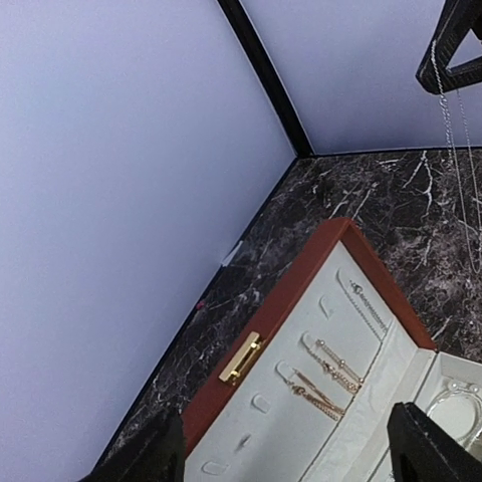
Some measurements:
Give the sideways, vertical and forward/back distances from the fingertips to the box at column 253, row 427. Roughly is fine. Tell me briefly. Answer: 2cm left, 10cm down and 7cm forward in the hand's frame.
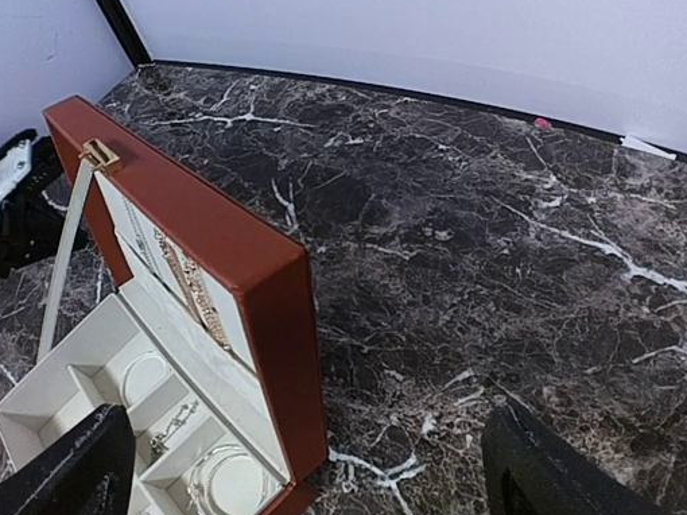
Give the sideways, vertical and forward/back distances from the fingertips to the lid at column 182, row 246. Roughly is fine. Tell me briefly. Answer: 4cm left, 1cm up and 7cm forward in the hand's frame.
